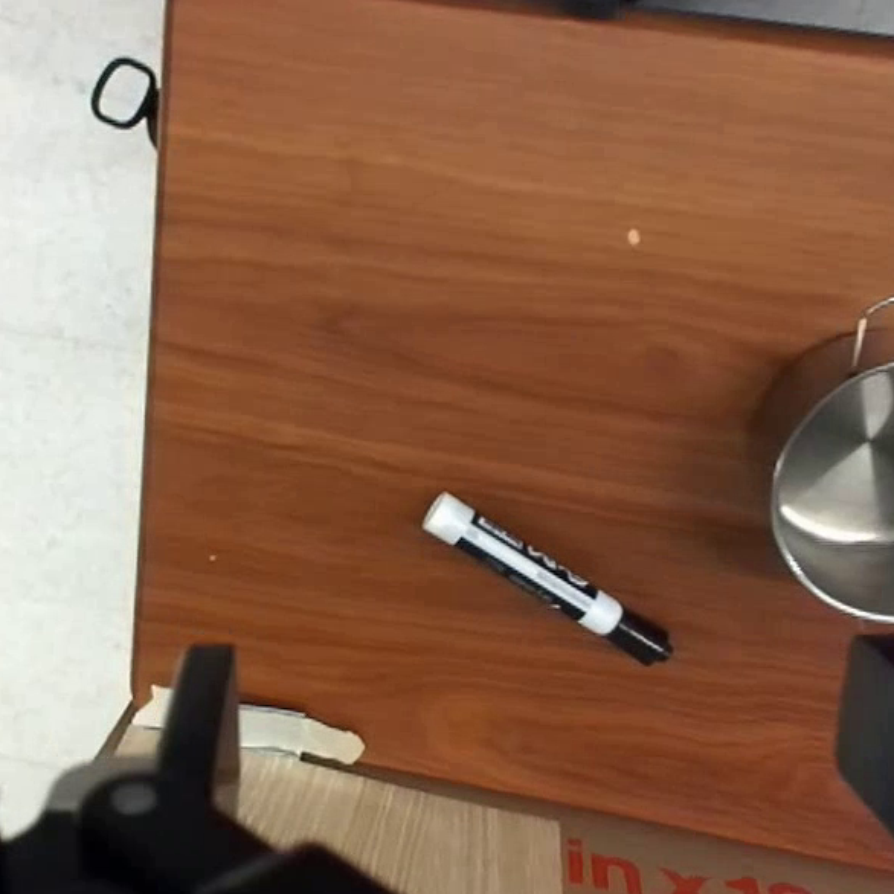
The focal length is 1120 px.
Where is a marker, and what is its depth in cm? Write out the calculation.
Location: (463, 528)
Opposite edges: (431, 508), (670, 655)
Span in pixels = √((670 − 431)² + (655 − 508)²) = 281 px
Actual span ≈ 12.2 cm
Distance = focal length × actual span ÷ span in pixels = 1120 × 12.2 ÷ 281 = 48.6 cm
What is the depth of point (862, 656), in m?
0.156
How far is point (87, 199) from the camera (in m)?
1.264
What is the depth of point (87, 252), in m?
1.290
